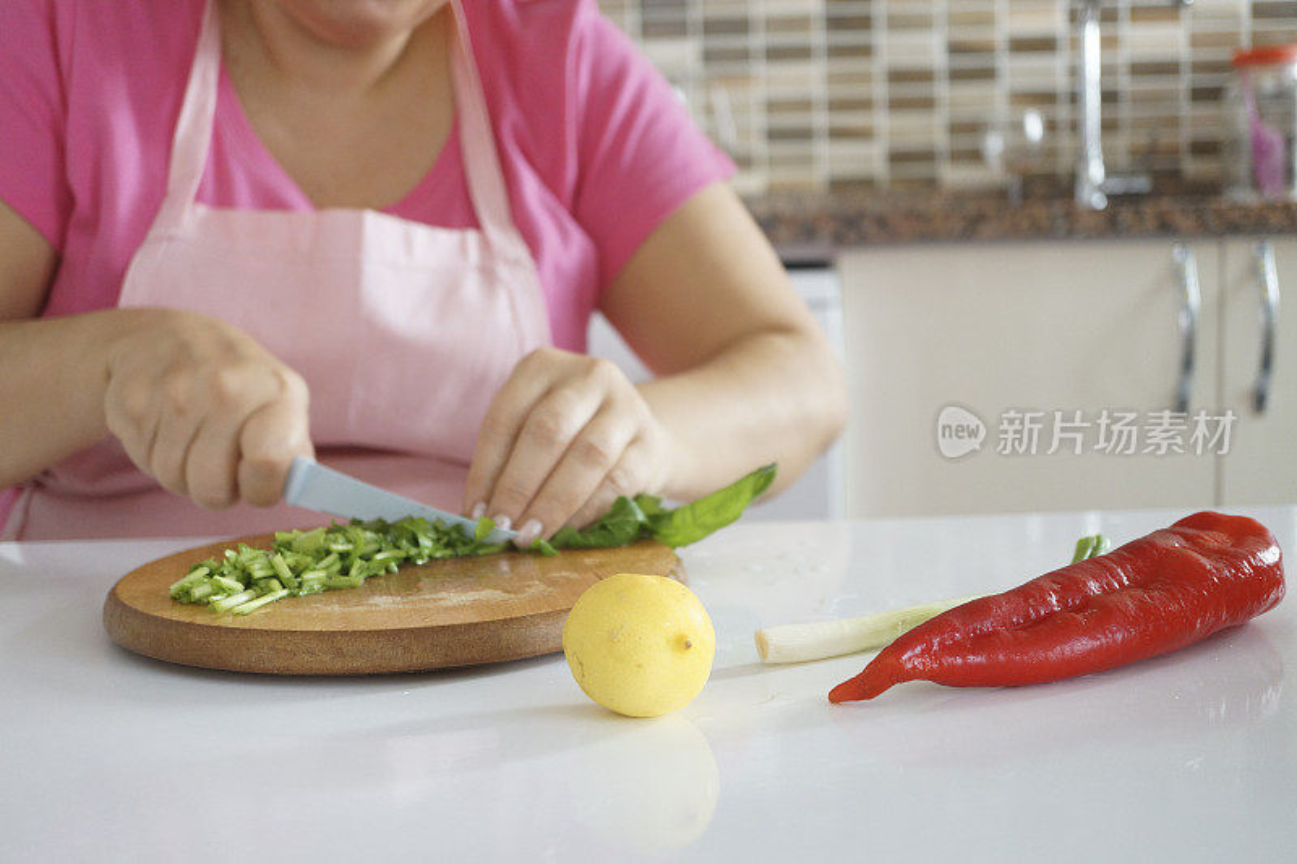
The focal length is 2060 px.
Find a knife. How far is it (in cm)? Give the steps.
Position in the image: (363, 500)
Endpoints: (286, 480), (514, 537)
Size in the image = sqrt((514 - 286)^2 + (537 - 480)^2) = 235 px
Physical size: about 11.6 cm
Depth = focal length * physical size / size in the image = 2060 * 11.6 / 235 = 101.7 cm
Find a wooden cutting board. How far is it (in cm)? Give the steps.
Position in the image: (376, 613)
Endpoints: (109, 633), (683, 574)
Size in the image = sqrt((683 - 109)^2 + (633 - 574)^2) = 577 px
Physical size: about 24.5 cm
Depth = focal length * physical size / size in the image = 2060 * 24.5 / 577 = 87.5 cm
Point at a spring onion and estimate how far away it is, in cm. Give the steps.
Position in the image: (873, 624)
Endpoints: (762, 657), (1109, 547)
Size in the image = sqrt((1109 - 762)^2 + (657 - 547)^2) = 364 px
Physical size: about 15.2 cm
Depth = focal length * physical size / size in the image = 2060 * 15.2 / 364 = 86.0 cm
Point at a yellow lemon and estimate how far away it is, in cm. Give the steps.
Position in the image: (639, 644)
Endpoints: (568, 618), (710, 668)
Size in the image = sqrt((710 - 568)^2 + (668 - 618)^2) = 151 px
Physical size: about 5.8 cm
Depth = focal length * physical size / size in the image = 2060 * 5.8 / 151 = 79.1 cm
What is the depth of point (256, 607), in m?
0.888
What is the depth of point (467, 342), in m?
1.327
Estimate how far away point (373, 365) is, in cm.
130.0
